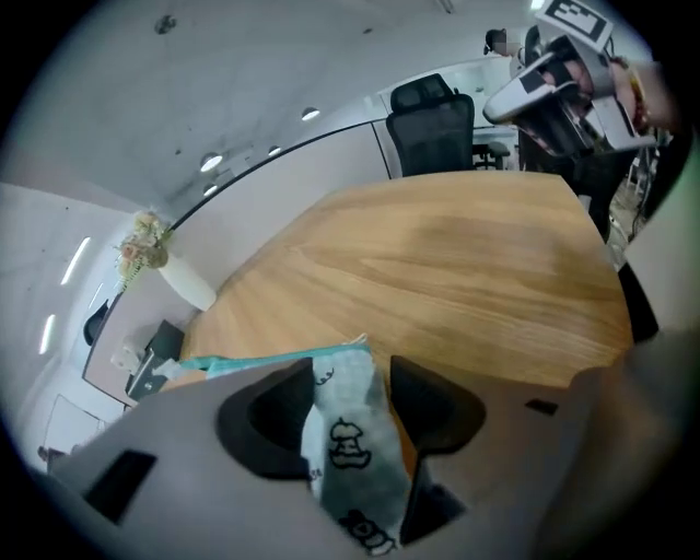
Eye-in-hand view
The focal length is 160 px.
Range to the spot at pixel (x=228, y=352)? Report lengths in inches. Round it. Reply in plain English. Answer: 9 inches from the camera.
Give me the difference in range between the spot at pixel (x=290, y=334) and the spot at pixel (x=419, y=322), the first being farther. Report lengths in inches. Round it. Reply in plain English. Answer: Estimated 2 inches.
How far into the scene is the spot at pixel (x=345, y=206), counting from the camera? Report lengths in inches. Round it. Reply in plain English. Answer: Estimated at 18 inches.
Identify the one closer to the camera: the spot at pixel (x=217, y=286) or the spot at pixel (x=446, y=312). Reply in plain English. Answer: The spot at pixel (x=446, y=312) is closer.
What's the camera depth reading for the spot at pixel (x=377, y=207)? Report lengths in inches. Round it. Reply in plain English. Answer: It's about 14 inches away.
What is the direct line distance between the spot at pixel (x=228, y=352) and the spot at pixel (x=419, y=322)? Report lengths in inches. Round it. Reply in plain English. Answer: The distance is about 11 inches.
